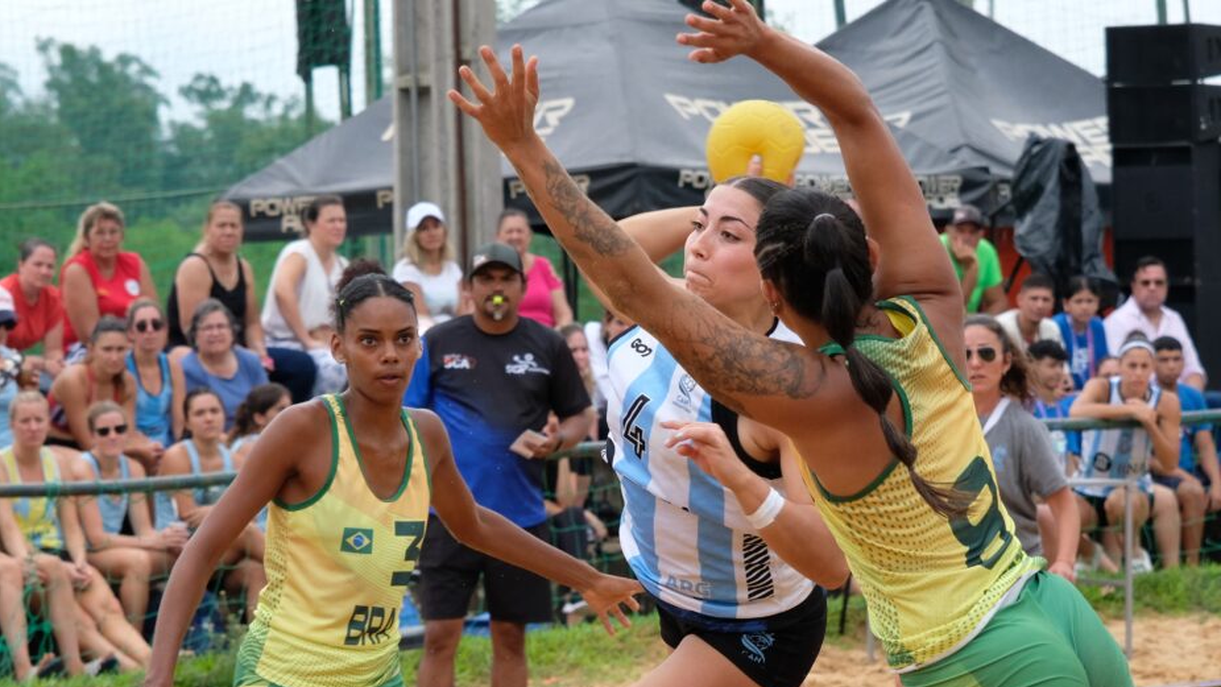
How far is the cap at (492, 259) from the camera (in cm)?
1430.0
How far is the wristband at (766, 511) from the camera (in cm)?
702.0
